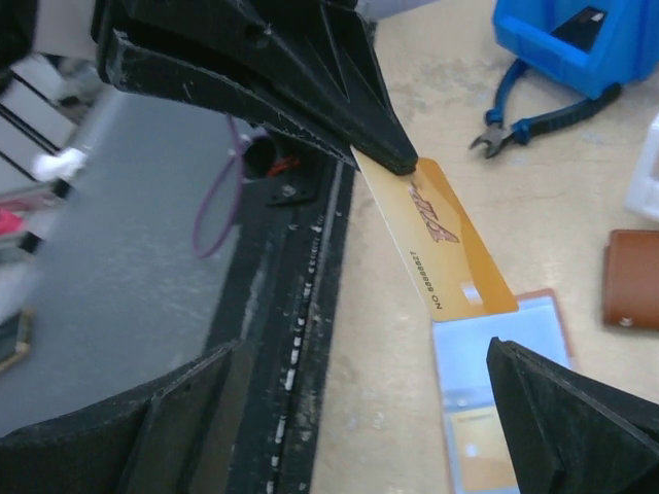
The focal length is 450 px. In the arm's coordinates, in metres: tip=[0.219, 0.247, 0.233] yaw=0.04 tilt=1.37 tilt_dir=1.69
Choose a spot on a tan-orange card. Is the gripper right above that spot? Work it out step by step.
Tan-orange card: pixel (455, 275)
Where the gripper would land: (480, 469)
Offset right in the picture ~ 0.030 m, ignoring height (the point only appears left of the landing spot because of the viewpoint)
Offset up in the picture ~ 0.039 m
Picture right, in the arm's axes = (cos(yaw), sin(yaw)) = (cos(0.04), sin(0.04)) = (0.999, 0.040)
Picture up, in the arm's axes = (-sin(yaw), cos(yaw)) = (-0.040, 0.999)
Move = offset right * picture right + offset up * picture up = 0.030 * (0.999, 0.040) + 0.039 * (-0.040, 0.999) = (0.028, 0.040) m
New position = tip + move = (0.219, 0.247) + (0.028, 0.040) = (0.247, 0.287) m
Distance to move = sqrt(0.028**2 + 0.040**2) = 0.049 m
Lined up (within 0.02 m)? 0.049 >= 0.02, so no
